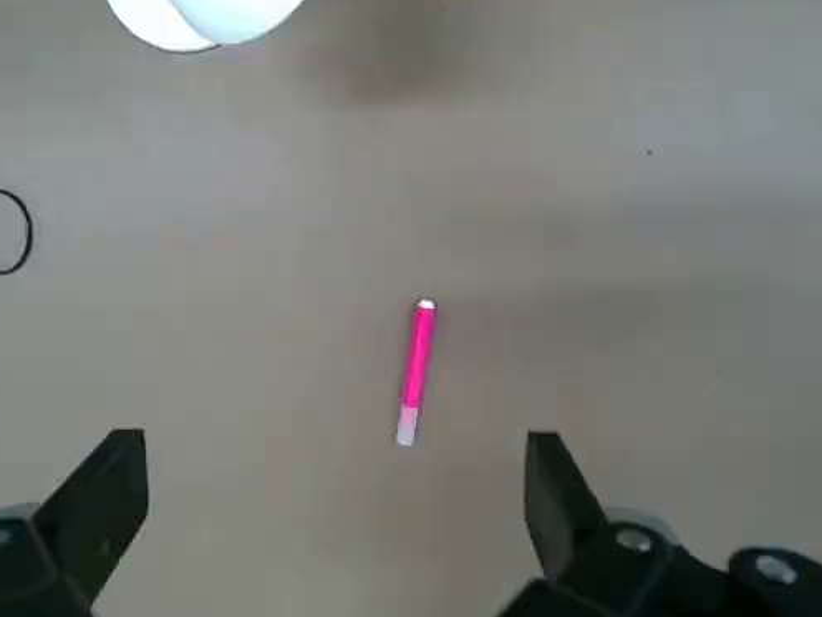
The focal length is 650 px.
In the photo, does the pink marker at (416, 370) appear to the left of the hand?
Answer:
No
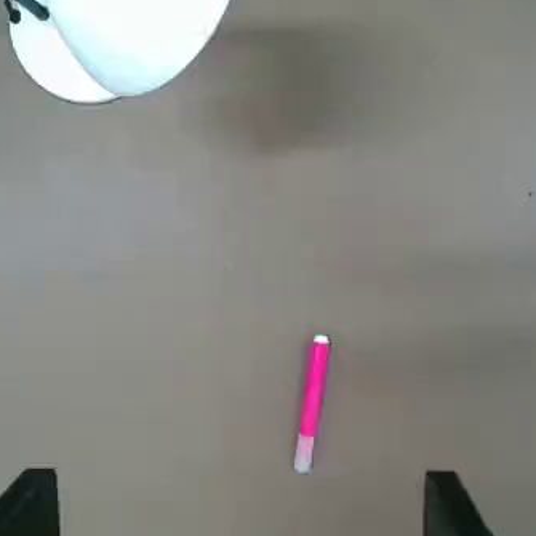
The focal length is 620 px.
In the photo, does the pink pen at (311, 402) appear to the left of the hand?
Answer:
No
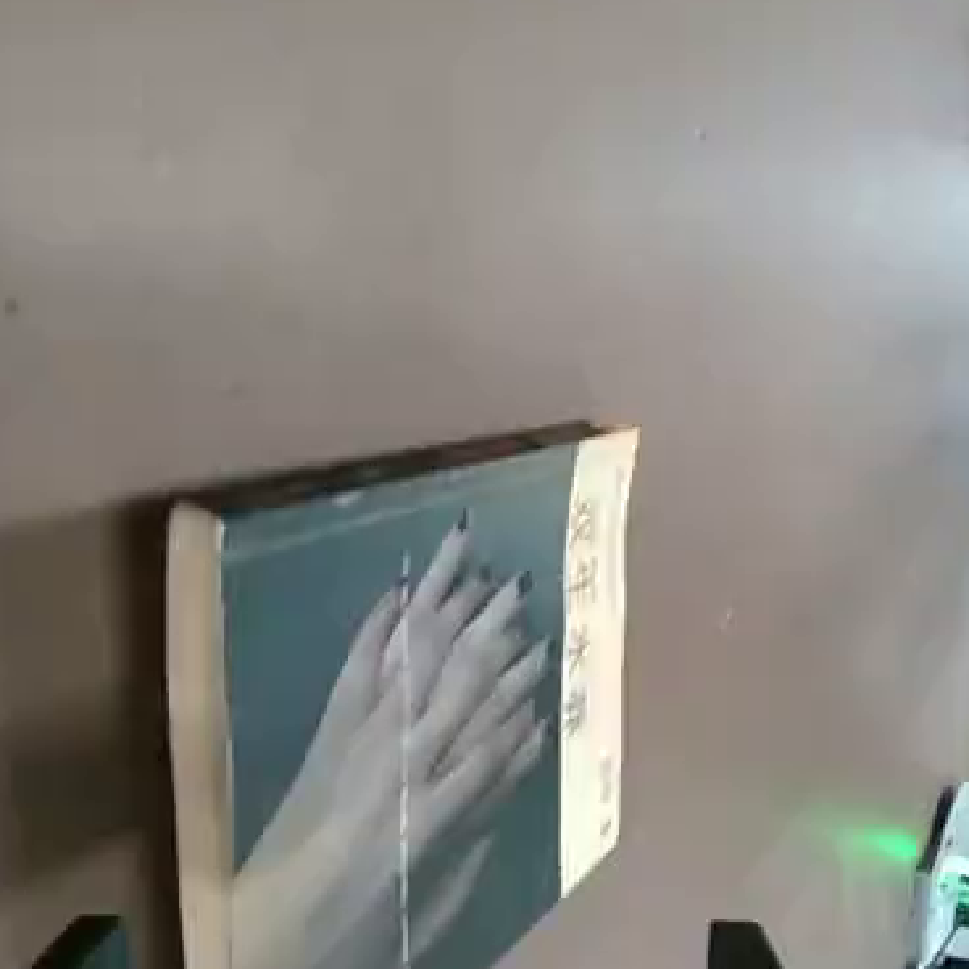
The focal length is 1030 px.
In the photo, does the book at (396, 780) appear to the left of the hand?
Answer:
Yes
